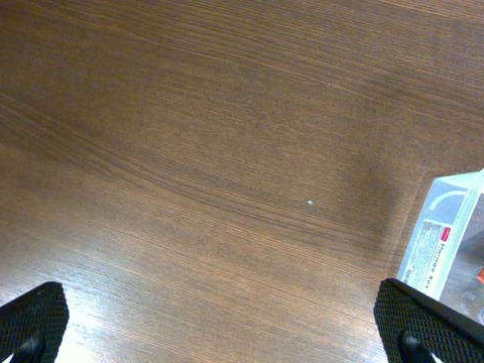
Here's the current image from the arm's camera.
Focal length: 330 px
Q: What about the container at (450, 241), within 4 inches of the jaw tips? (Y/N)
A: N
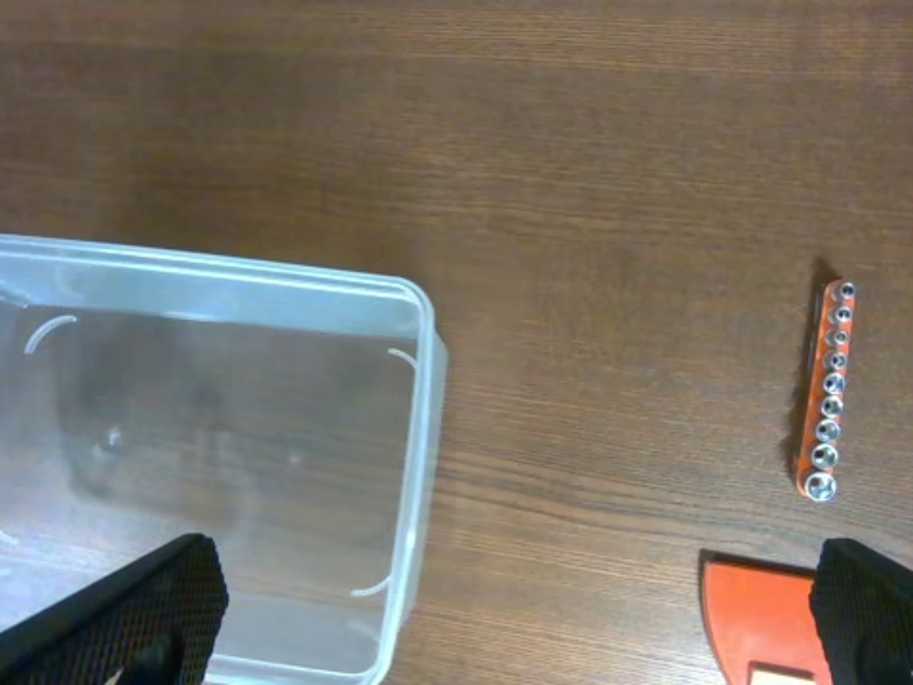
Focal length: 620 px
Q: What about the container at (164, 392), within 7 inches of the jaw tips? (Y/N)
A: N
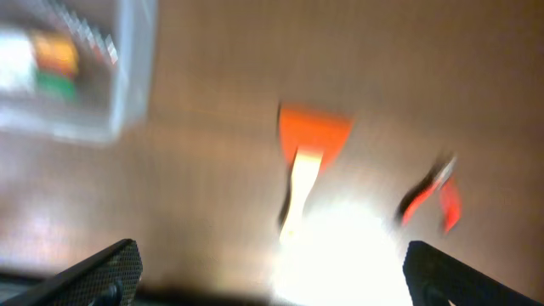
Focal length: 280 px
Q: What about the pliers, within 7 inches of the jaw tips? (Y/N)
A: N
